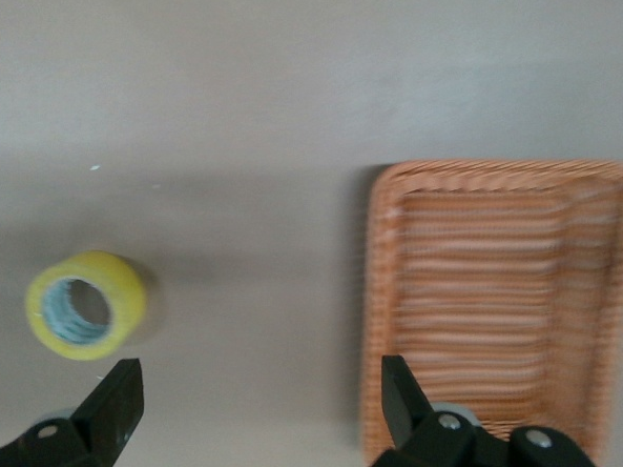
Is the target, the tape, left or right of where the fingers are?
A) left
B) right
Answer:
A
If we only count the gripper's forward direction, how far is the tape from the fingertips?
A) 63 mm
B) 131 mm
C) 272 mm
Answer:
C
